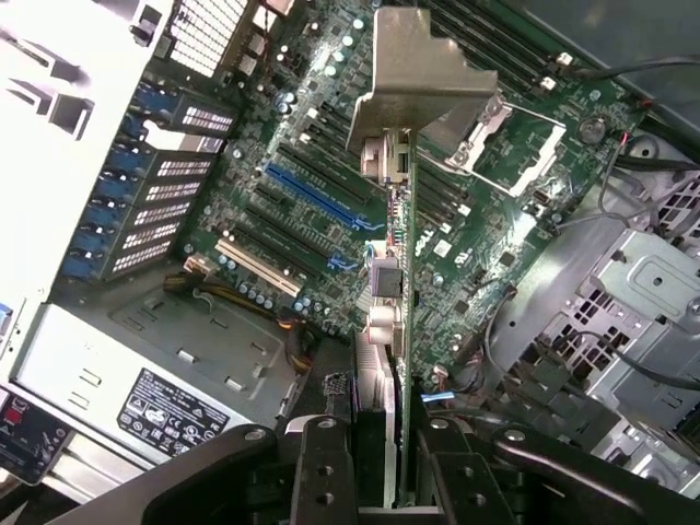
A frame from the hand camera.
Please tell me the depth of point (441, 149) as seen from the camera. Measure in mm.
The estimated depth of point (441, 149) from the camera is 361 millimeters.
Quick one: depth of point (560, 112)? Measure in mm.
From the lens, point (560, 112) is about 348 millimeters away.
Would you say point (271, 189) lies more than 900 millimeters from where the camera is?
no
Who's farther from the camera here, point (364, 86) or point (603, 479)?
Comparing how far point (364, 86) and point (603, 479) are from the camera, the farther is point (364, 86).
